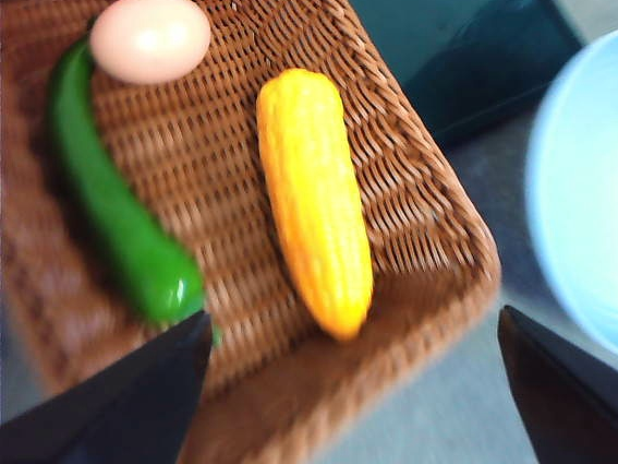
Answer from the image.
Let me know the depth of the egg at [152, 37]. [cm]
Answer: 24.8
How far should the jaws open to grab the corn at [313, 215]? [cm]
Answer: 4.4
The length of the corn at [313, 215] is what? [cm]
Answer: 14.0
